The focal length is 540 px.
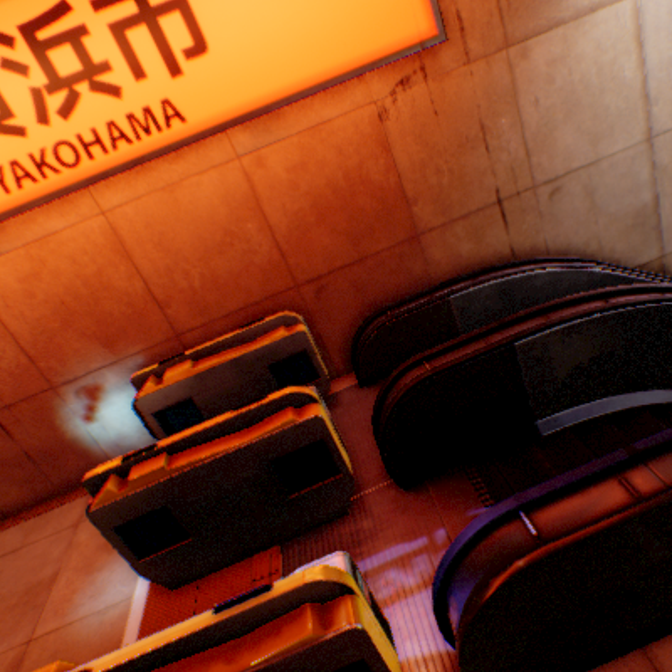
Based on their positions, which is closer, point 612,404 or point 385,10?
point 612,404

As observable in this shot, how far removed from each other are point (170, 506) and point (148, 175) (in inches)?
131

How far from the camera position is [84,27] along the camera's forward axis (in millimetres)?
5058

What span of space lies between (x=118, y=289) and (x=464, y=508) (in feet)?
14.2

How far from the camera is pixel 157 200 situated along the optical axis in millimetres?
5839

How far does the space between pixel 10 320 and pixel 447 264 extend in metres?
4.87

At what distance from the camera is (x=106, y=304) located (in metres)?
6.19

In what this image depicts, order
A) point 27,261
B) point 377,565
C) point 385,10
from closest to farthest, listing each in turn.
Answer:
point 377,565, point 385,10, point 27,261

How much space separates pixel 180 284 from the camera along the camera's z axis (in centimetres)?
619

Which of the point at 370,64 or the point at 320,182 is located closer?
the point at 370,64

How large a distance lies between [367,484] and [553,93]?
183 inches

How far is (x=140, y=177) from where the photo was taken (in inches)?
226

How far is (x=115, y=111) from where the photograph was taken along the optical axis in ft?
17.5

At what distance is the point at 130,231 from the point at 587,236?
5308mm

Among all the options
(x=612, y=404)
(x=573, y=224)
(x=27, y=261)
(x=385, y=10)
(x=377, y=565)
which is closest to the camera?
(x=377, y=565)

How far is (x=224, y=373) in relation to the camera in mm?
5927

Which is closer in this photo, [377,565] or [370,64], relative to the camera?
[377,565]

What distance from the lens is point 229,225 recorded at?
6.01 m

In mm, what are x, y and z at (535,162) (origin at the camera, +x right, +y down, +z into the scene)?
(2315, -1994, 6107)

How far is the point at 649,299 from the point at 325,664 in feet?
11.9

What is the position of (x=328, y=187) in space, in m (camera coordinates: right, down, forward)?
(-0.05, -1.60, 5.97)

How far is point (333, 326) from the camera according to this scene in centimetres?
660

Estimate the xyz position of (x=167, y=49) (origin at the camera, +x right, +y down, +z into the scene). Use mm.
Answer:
(-1487, -2568, 5176)
